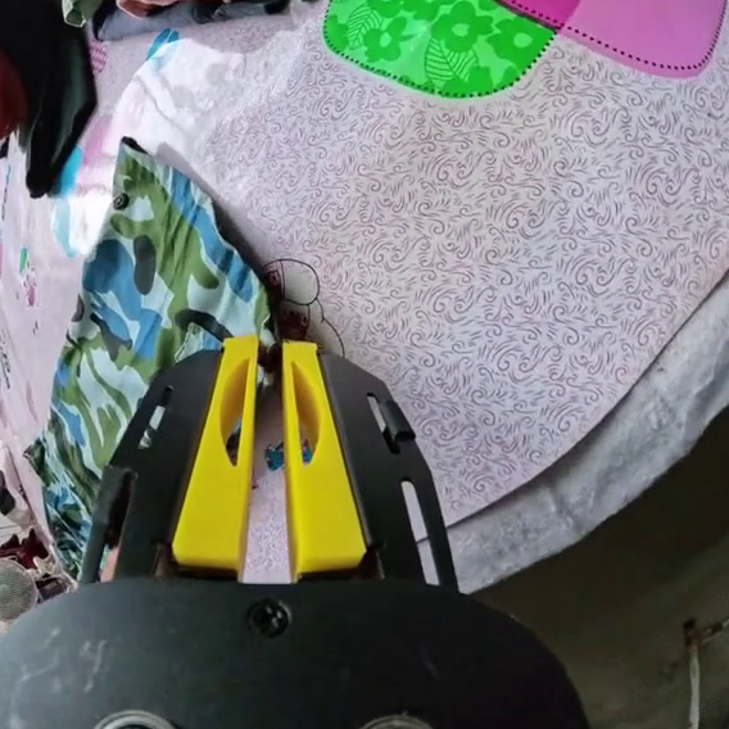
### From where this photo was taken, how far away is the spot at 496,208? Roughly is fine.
Around 0.11 m

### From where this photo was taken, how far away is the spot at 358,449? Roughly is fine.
Around 0.08 m

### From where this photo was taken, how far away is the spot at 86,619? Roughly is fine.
Around 0.03 m

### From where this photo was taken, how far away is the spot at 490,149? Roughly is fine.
Around 0.10 m

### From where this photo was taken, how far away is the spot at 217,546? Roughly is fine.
Around 0.06 m

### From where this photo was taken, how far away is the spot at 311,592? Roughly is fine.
Around 0.05 m

